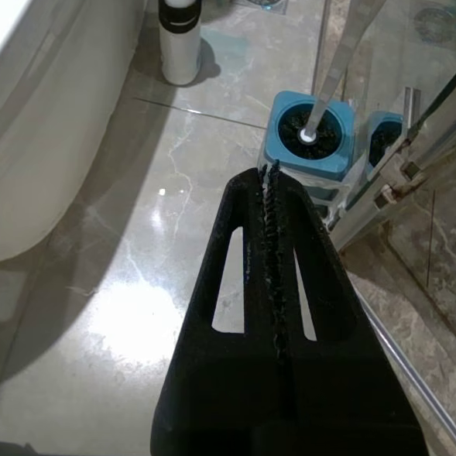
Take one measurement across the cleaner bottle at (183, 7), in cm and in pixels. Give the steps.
Physical size ≈ 5.5 cm
Endpoints: (159, 6), (201, 8)
Size in pixels = √((201 - 159)² + (8 - 6)²) = 42 px
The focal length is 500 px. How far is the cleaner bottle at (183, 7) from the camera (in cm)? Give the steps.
Distance = focal length · physical size / size in pixels = 500 · 5.5 / 42 = 65.5 cm
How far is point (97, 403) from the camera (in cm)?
64.6
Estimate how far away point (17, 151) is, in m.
0.508
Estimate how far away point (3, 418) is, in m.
0.633
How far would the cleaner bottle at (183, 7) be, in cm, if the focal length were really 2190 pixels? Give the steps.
Distance = focal length · physical size / size in pixels = 2190 · 5.5 / 42 = 286.8 cm
